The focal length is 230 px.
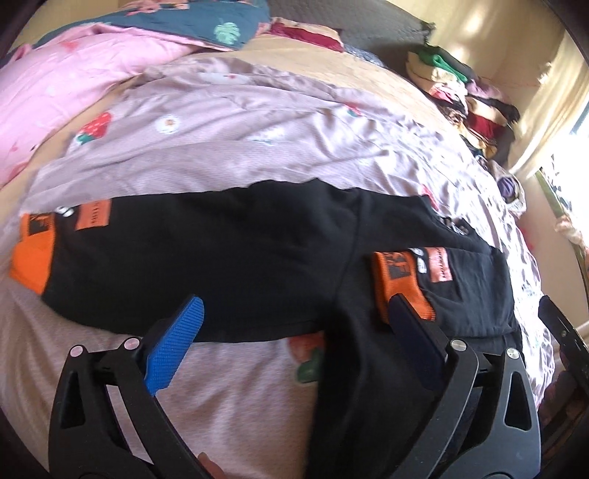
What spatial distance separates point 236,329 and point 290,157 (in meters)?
0.217

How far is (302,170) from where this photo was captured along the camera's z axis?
28.0 cm

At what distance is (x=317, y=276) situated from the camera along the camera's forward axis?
18.9 cm

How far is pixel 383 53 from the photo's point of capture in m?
1.269

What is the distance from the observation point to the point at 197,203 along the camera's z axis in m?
0.200

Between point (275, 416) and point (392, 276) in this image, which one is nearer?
point (275, 416)

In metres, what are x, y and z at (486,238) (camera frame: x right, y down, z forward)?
(0.415, 0.007, 0.358)

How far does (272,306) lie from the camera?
6.66 inches

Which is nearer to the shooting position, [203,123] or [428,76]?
[203,123]

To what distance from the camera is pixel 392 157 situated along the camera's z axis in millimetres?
379

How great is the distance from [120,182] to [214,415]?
242mm

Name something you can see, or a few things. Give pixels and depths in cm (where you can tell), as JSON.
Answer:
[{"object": "small black sweatshirt", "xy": [239, 258], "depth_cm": 18.3}, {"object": "pink strawberry-print bed cover", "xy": [228, 140], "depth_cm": 27.1}, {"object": "orange cuff", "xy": [33, 254]}]

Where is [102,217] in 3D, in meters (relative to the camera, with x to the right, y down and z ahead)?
(-0.190, -0.017, 0.164)

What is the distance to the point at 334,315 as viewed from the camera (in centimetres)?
17.1

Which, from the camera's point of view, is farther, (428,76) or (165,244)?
(428,76)

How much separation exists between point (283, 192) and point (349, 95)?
1.239 feet

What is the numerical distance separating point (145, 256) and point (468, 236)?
1.434 ft

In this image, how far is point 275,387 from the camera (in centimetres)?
14.6
